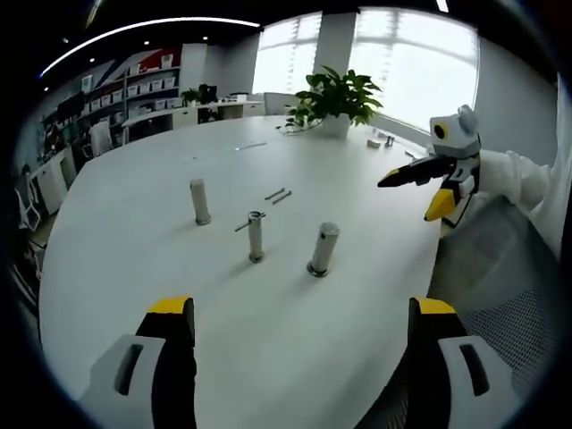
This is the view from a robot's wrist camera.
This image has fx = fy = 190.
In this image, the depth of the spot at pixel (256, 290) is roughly 187 mm.
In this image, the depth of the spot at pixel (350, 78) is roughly 693 mm.
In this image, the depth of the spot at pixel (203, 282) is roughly 180 mm.
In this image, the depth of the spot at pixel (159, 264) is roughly 184 mm.
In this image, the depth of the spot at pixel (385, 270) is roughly 229 mm.
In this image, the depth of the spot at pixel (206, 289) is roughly 175 mm.
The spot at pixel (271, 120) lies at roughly 1067 mm from the camera.
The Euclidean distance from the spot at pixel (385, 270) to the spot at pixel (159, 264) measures 293 mm.
